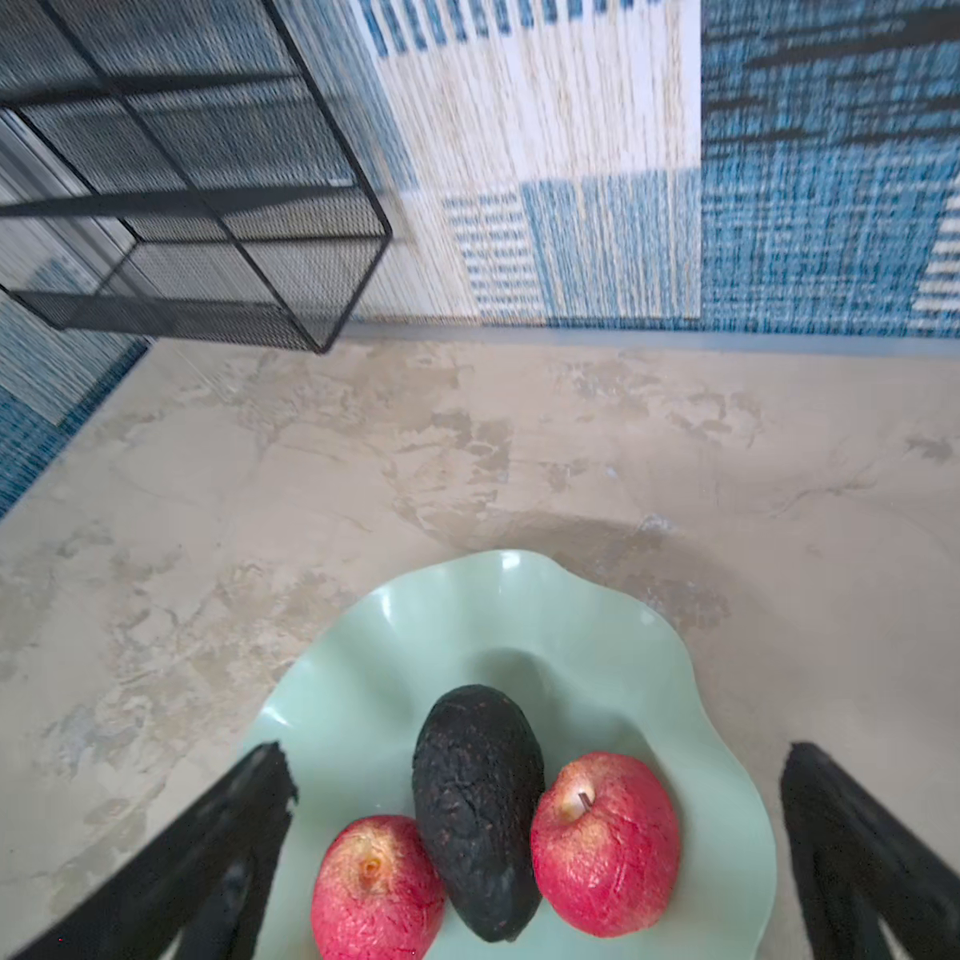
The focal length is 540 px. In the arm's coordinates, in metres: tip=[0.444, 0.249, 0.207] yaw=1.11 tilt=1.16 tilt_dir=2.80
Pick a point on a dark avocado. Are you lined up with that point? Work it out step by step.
Dark avocado: pixel (478, 806)
Going straight down, the gripper lands at: (623, 861)
Error right in the image ≈ -0.056 m
Error up in the image ≈ 0.019 m
Image right, in the arm's axes = (cos(yaw), sin(yaw)) = (cos(1.11), sin(1.11)) = (0.445, 0.896)
Image up, in the arm's axes = (-sin(yaw), cos(yaw)) = (-0.896, 0.445)
Move = error right × image right + error up × image up = -0.056 × (0.445, 0.896) + 0.019 × (-0.896, 0.445) = (-0.042, -0.042) m
New position = tip + move = (0.444, 0.249) + (-0.042, -0.042) = (0.402, 0.207) m
Distance to move = √((-0.042)² + (-0.042)²) = 0.059 m
Lined up (within 0.02 m)? 0.059 ≥ 0.02, so no
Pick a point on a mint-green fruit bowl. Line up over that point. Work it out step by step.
Mint-green fruit bowl: pixel (506, 614)
Going straight down, the gripper lands at: (623, 861)
Error right in the image ≈ -0.050 m
Error up in the image ≈ 0.100 m
Image right, in the arm's axes = (cos(yaw), sin(yaw)) = (cos(1.11), sin(1.11)) = (0.445, 0.896)
Image up, in the arm's axes = (-sin(yaw), cos(yaw)) = (-0.896, 0.445)
Move = error right × image right + error up × image up = -0.050 × (0.445, 0.896) + 0.100 × (-0.896, 0.445) = (-0.112, 0.000) m
New position = tip + move = (0.444, 0.249) + (-0.112, 0.000) = (0.332, 0.249) m
Distance to move = √((-0.112)² + 0.000²) = 0.112 m
Already lined up (within 0.02 m)? 0.112 ≥ 0.02, so no
